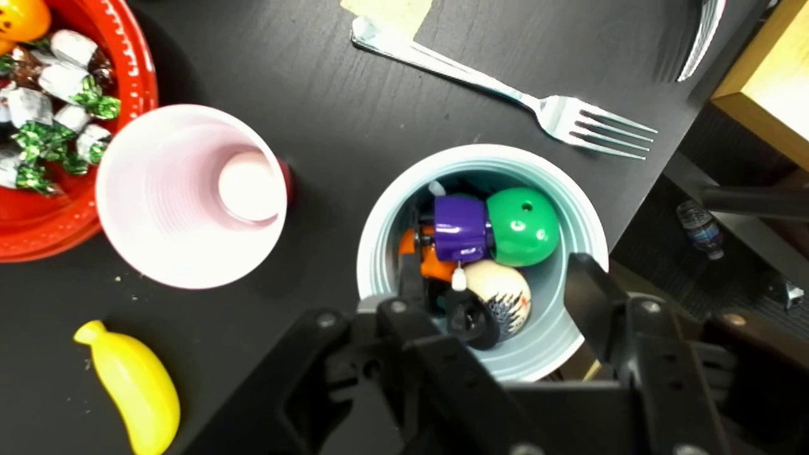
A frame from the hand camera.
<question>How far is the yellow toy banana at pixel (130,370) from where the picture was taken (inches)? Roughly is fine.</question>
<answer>11 inches</answer>
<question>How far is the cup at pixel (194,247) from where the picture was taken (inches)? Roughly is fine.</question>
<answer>9 inches</answer>
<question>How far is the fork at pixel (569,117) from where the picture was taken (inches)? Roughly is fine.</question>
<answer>11 inches</answer>
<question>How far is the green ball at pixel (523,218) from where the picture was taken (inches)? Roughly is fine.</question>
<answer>7 inches</answer>
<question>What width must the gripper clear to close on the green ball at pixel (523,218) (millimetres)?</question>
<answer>27 millimetres</answer>
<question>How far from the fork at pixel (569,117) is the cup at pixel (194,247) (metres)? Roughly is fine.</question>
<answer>0.23 metres</answer>
